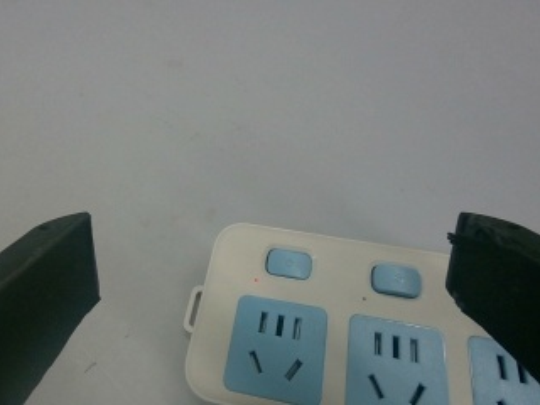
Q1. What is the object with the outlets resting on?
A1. It is resting on a plain, pale grey surface.

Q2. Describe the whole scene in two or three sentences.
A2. A white power strip with light blue socket panels and blue switches lies on a plain, pale grey surface. Two dark gripper fingers reach in from the left and right edges of the photo. The right end of the strip runs out of view.

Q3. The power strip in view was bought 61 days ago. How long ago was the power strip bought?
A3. 61 days ago

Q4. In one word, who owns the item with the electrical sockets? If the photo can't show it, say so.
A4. Unknown

Q5. Camera distance of the power strip @ [321, 329]? Tell me briefly.
A5. Its depth is about 0.138 m.

